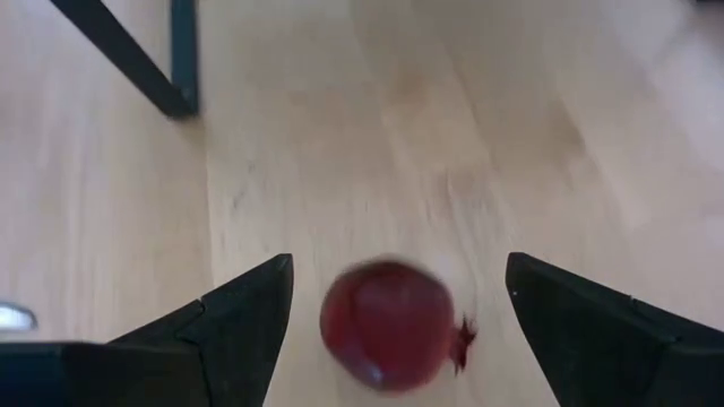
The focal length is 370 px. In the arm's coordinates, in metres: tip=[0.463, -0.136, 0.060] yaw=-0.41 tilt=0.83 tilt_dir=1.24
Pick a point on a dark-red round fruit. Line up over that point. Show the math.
Dark-red round fruit: at (388, 326)
Where the gripper would land: (399, 279)
Gap right in the picture: about -0.004 m
Gap up in the picture: about -0.015 m
Picture right, in the arm's axes = (cos(yaw), sin(yaw)) = (cos(-0.41), sin(-0.41)) = (0.917, -0.399)
Picture up, in the arm's axes = (-sin(yaw), cos(yaw)) = (0.399, 0.917)
Move = gap right * picture right + gap up * picture up = -0.004 * (0.917, -0.399) + (-0.015) * (0.399, 0.917) = (-0.010, -0.012) m
New position = tip + move = (0.463, -0.136) + (-0.010, -0.012) = (0.453, -0.148) m
Length of the move = sqrt((-0.010)^2 + (-0.012)^2) = 0.016 m
Already lined up (within 0.02 m)? 0.016 < 0.02, so yes
